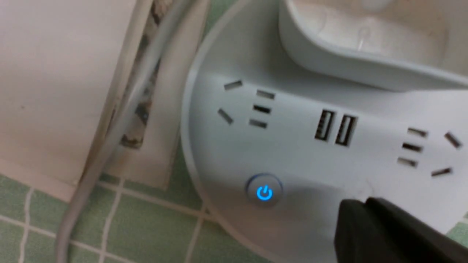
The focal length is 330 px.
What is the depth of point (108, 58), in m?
0.138
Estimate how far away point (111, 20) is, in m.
0.135
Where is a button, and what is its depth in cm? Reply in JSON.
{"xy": [264, 183], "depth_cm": 14.4}
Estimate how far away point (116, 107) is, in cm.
14.4
